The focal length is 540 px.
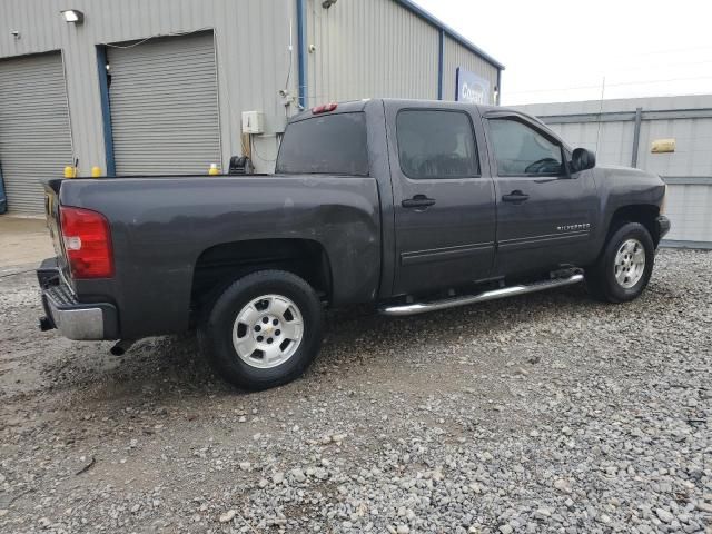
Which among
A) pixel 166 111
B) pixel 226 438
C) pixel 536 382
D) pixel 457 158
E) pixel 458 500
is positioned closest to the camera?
pixel 458 500

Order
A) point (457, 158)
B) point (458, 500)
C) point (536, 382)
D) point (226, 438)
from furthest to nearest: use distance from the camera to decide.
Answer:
point (457, 158) > point (536, 382) > point (226, 438) > point (458, 500)

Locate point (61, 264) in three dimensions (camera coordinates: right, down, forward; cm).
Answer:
(-201, -2, 367)

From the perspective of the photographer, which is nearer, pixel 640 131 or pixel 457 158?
pixel 457 158

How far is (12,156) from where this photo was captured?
13.5 m

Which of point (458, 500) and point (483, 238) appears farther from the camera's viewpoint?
point (483, 238)

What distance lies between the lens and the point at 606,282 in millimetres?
5340

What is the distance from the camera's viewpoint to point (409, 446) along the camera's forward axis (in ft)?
9.45

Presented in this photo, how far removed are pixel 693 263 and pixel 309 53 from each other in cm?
691

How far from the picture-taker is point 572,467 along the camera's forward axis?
2652 millimetres

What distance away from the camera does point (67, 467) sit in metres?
2.75

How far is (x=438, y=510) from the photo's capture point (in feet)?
7.77

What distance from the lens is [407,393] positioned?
3541mm

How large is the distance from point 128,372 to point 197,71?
7.75 metres

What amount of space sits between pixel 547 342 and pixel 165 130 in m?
9.15

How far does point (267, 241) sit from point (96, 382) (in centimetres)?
160

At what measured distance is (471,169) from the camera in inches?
172

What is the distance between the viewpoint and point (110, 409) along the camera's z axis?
3371mm

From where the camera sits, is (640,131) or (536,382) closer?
(536,382)

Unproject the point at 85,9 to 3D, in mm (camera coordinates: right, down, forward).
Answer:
(-5518, -5246, 10938)

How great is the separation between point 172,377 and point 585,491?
275 cm

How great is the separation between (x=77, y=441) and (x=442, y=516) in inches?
81.1

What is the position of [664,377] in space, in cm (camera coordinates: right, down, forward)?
(213, 76, 370)
